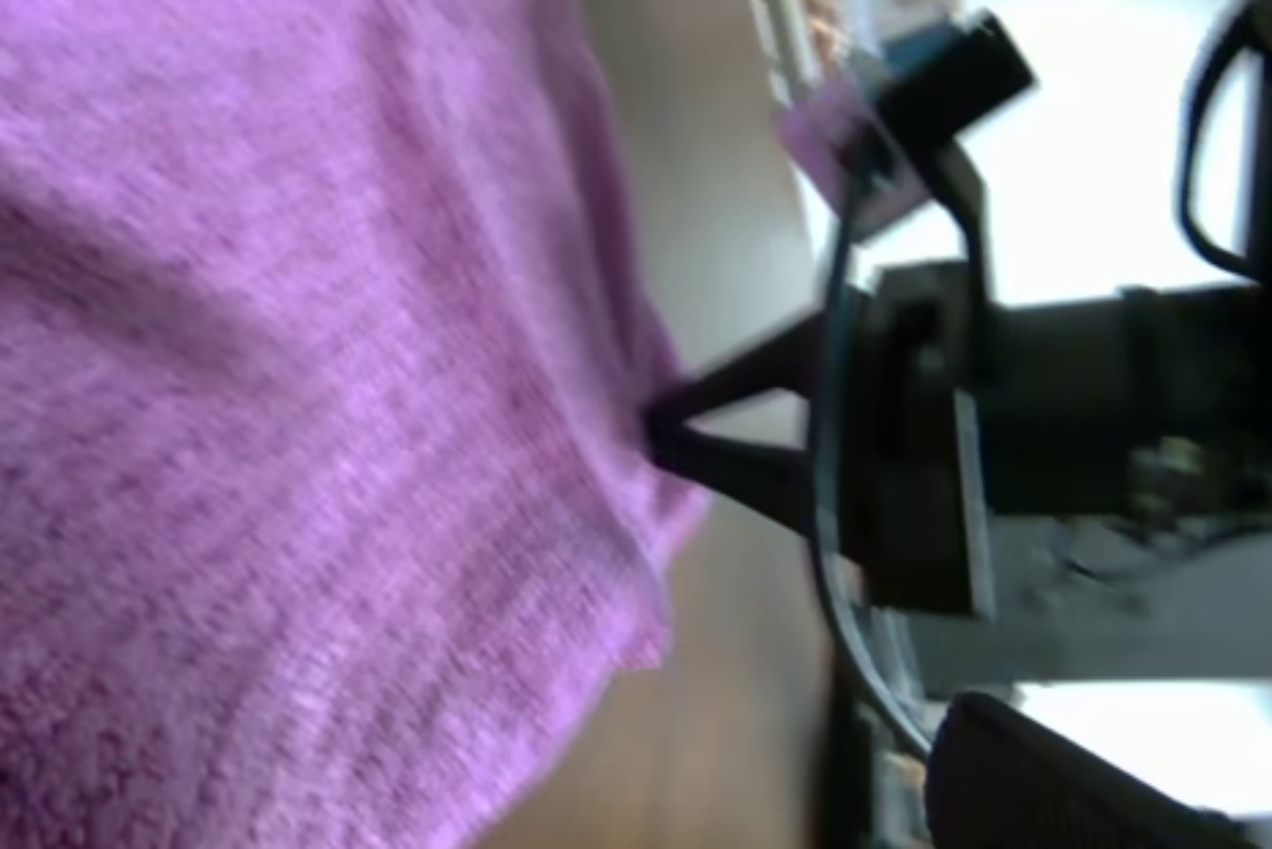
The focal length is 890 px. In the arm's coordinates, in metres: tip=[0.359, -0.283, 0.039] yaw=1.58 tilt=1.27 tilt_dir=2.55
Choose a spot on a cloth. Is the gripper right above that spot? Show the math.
Cloth: at (154, 358)
Where the gripper would land: (238, 746)
Gap right in the image: about -0.022 m
Gap up in the image: about 0.046 m
Image right, in the arm's axes = (cos(yaw), sin(yaw)) = (cos(1.58), sin(1.58)) = (-0.009, 1.000)
Image up, in the arm's axes = (-sin(yaw), cos(yaw)) = (-1.000, -0.009)
Move = gap right * image right + gap up * image up = -0.022 * (-0.009, 1.000) + 0.046 * (-1.000, -0.009) = (-0.046, -0.022) m
Target = tip + move = (0.359, -0.283) + (-0.046, -0.022) = (0.313, -0.305) m
Length of the move = sqrt((-0.046)^2 + (-0.022)^2) = 0.051 m
Lined up (within 0.02 m)? 0.051 >= 0.02, so no
